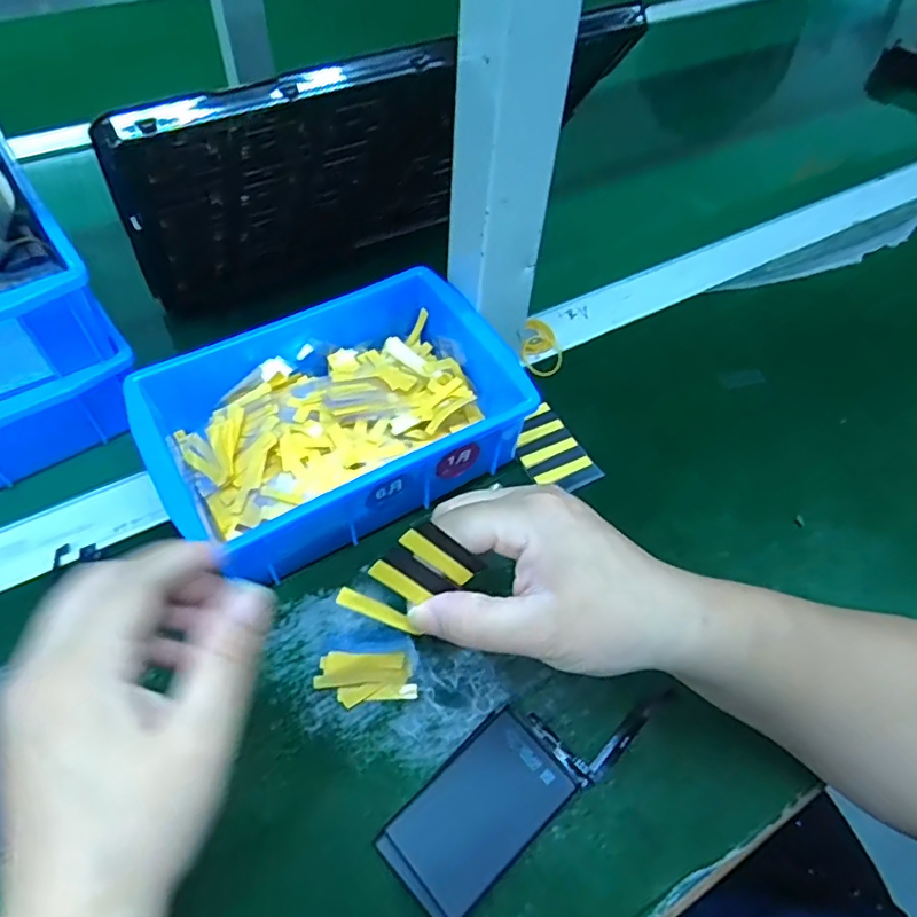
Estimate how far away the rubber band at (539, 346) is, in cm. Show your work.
Endpoints: (541, 319), (541, 378)
True span ≈ 4.3 cm
Span in pixels = 378 - 319 = 59 px
Focal length ≈ 640 px
Depth = focal length · true span / span in pixels = 640 · 4.3 / 59 = 46.6 cm
